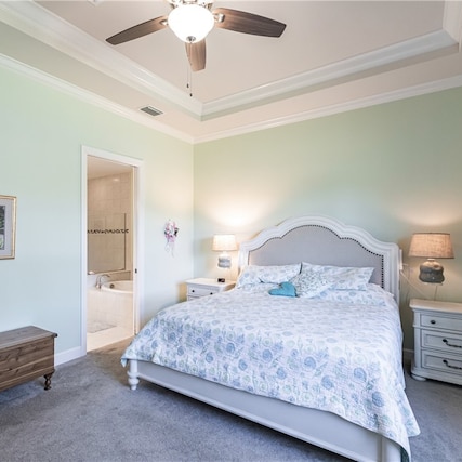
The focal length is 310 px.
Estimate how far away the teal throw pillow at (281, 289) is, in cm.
330.1
